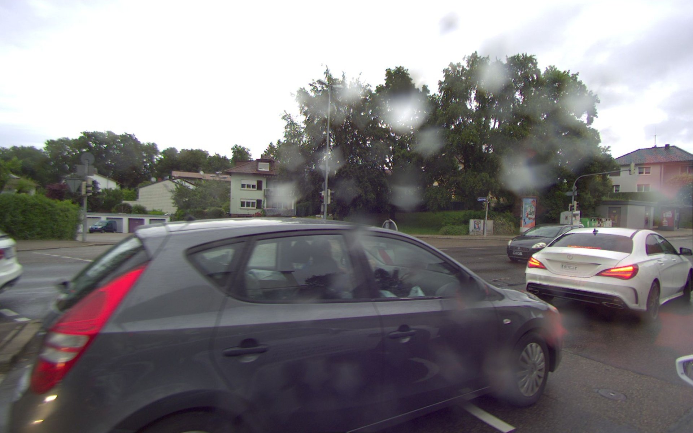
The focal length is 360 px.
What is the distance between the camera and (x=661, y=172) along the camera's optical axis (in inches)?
2320

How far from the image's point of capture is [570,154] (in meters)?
35.4

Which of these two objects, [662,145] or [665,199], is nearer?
[665,199]

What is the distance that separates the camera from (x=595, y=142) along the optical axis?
3669 cm

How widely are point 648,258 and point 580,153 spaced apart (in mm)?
37956

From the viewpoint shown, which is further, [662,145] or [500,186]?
[662,145]

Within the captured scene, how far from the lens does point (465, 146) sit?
36.1 m

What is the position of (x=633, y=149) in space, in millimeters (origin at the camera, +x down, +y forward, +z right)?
(-12069, 64125, 51277)

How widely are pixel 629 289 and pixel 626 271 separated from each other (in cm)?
26

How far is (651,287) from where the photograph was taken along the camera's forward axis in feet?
18.1

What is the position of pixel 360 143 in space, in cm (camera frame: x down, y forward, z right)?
(-834, 4053, 133)

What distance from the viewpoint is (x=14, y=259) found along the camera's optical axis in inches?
193

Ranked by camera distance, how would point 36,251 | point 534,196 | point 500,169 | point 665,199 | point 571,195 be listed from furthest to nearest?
point 665,199 > point 571,195 > point 534,196 > point 500,169 > point 36,251

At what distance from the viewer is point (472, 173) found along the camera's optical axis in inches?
1276

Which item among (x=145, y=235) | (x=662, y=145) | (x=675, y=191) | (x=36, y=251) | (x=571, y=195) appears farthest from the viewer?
(x=662, y=145)

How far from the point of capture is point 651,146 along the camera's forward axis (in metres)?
62.6

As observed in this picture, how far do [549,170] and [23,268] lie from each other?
41.4 m

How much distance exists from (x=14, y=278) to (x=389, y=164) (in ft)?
141

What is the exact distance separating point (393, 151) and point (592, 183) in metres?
21.6

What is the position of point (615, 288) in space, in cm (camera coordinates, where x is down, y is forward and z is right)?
(99, 525, 393)

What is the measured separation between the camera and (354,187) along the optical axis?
35560mm

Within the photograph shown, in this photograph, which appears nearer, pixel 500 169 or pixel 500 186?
pixel 500 169

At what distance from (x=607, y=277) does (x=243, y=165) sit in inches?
2024
